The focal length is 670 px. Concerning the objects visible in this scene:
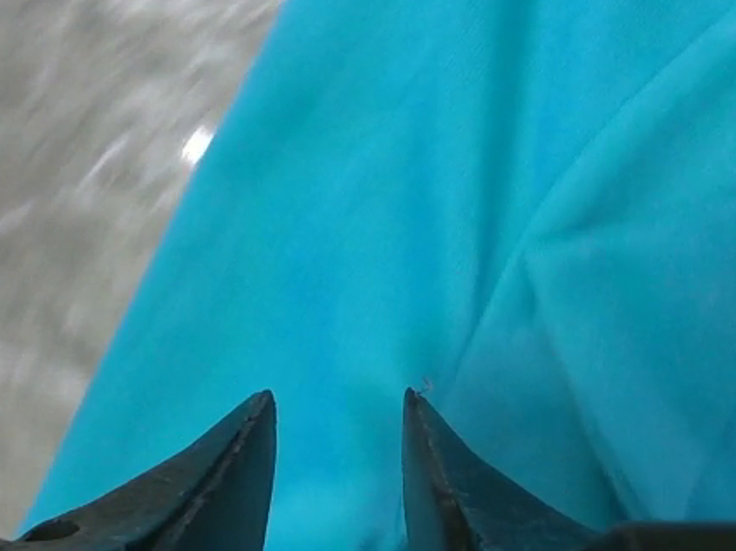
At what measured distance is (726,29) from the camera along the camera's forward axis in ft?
0.509

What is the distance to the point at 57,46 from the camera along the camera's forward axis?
0.739 feet

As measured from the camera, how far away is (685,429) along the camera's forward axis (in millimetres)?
166

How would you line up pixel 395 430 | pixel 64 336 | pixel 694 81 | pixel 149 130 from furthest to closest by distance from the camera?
pixel 64 336 > pixel 149 130 > pixel 395 430 > pixel 694 81

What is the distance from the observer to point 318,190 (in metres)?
0.191

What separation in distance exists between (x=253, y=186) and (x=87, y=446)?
114mm

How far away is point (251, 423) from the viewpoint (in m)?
0.122

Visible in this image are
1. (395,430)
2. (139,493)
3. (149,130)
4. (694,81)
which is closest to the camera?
(139,493)

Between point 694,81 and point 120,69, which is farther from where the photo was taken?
point 120,69

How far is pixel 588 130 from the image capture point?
0.167 m

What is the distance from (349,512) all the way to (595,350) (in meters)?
0.087

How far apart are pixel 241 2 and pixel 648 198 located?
129 mm

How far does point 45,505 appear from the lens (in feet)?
0.797

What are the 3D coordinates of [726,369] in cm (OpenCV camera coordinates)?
(8.7, 2.3, 16.1)

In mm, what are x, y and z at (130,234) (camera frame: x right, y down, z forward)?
(-80, -14, 227)

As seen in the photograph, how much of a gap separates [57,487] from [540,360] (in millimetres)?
181

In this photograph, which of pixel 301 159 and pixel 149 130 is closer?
pixel 301 159

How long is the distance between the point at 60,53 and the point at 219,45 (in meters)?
0.059

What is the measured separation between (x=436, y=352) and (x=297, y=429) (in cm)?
5.0

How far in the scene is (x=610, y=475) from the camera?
16.9cm

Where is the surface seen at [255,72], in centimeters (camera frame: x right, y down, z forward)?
(-3.2, -5.7, 19.2)

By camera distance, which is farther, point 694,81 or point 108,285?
point 108,285

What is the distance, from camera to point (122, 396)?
0.224 metres
